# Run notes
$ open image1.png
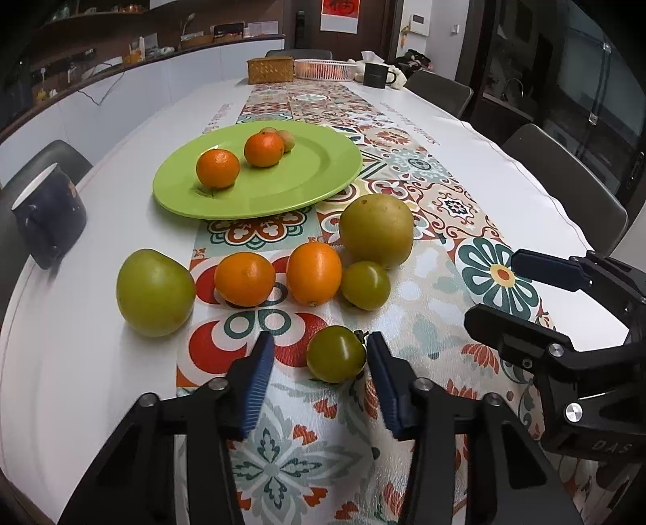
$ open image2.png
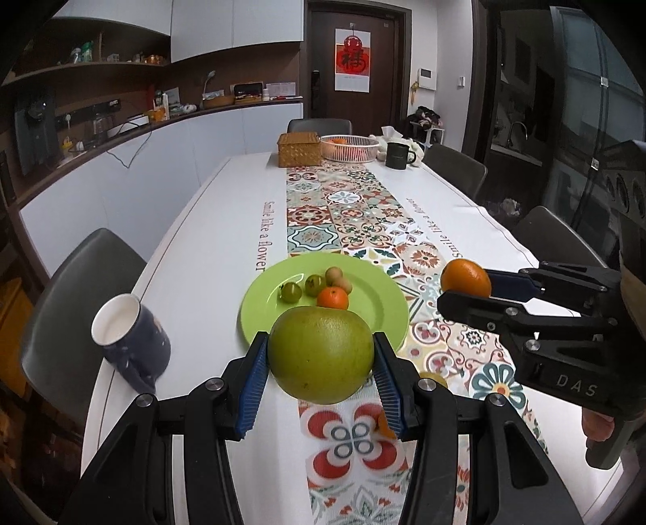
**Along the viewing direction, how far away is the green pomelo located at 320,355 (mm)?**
About 90mm.

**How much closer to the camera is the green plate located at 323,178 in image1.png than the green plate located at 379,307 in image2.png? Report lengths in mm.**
118mm.

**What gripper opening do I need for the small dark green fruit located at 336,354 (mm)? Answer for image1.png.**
About 28mm.

